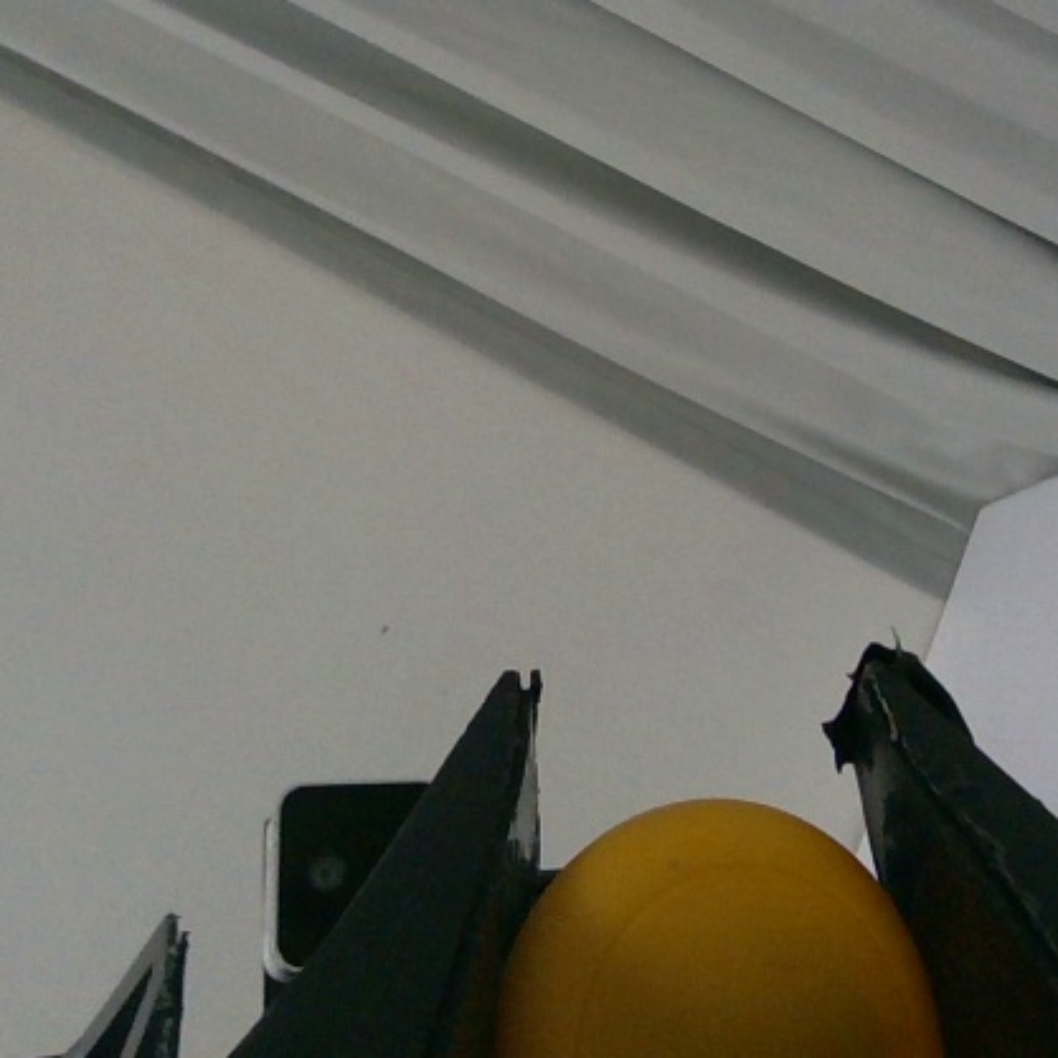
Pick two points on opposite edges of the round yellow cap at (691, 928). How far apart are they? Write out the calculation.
Actual size ≈ 3.0 cm
Endpoints: (523, 928), (904, 928)
Size in pixels = 904 - 523 = 381 px
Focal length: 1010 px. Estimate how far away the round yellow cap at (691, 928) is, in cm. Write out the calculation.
Distance = focal length · actual size / size in pixels = 1010 · 3.0 / 381 = 8.0 cm
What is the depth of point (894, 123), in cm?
49.8
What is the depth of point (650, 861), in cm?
8.0
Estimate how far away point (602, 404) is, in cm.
86.0
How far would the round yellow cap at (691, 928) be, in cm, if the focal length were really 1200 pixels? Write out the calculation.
Distance = focal length · actual size / size in pixels = 1200 · 3.0 / 381 = 9.4 cm
